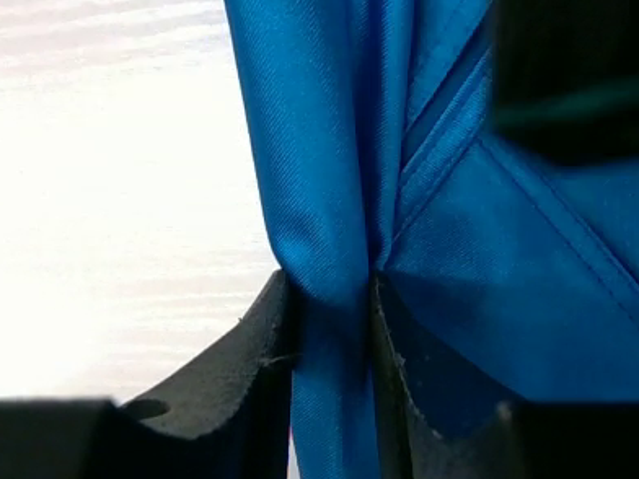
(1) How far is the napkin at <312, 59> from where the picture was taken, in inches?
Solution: 5.1in
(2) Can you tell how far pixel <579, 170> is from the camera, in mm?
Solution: 139mm
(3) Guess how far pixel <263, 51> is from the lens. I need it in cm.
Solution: 13.0cm
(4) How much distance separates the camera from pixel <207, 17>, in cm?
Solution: 14.0cm
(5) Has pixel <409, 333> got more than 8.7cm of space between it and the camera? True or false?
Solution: True
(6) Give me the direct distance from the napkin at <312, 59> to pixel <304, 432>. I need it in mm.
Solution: 89mm
